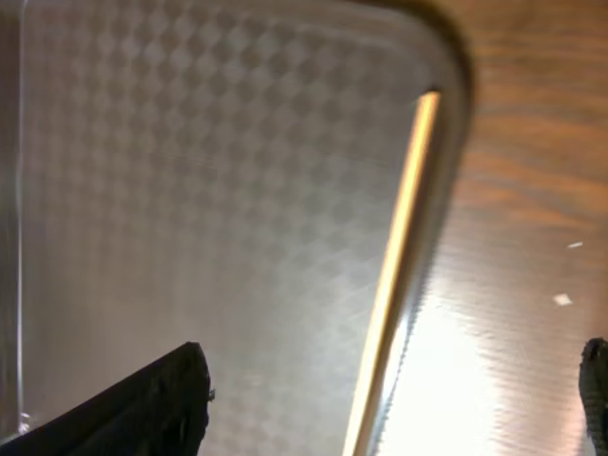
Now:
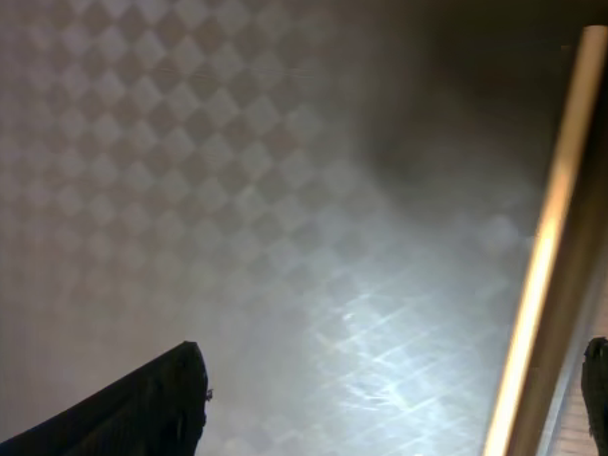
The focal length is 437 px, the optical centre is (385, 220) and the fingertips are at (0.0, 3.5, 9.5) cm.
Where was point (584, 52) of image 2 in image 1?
[421, 111]
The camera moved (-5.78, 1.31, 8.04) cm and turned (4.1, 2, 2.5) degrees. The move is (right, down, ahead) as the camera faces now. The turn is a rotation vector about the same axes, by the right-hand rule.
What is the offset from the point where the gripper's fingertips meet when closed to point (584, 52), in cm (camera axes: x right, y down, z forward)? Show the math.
In image 1: (421, 111)
Lens distortion: small
With the camera's turn undone = (421, 111) rotated by (-4.1, -2, -2.5) degrees = (401, 143)
Disparity in x = 401 − 584 = -183 px
Pixels from centre = 401 − 385 = 16 px
Depth = (focal length × move right − pixels from centre × move ahead) ÷ disparity = (437 × (-5.78) − 16 × 8.04) ÷ (-183) = (-2525.86 − 128.64) ÷ (-183) = -2654.5 ÷ (-183) = 14.5 cm
Right of the camera = (x − centre x) × depth ÷ focal length = (584 − 385) × 14.5 ÷ 437 = 6.6 cm
Down from the camera = (y − centre y) × depth ÷ focal length = (52 − 220) × 14.5 ÷ 437 = -5.6 cm
From the fingertips = (right, down, depth) − fingertips = (6.6, -5.6, 14.5) − (0.0, 3.5, 9.5) = (6.6, -9.1, 5.0) cm
Would closing now pinch that exact spot? no
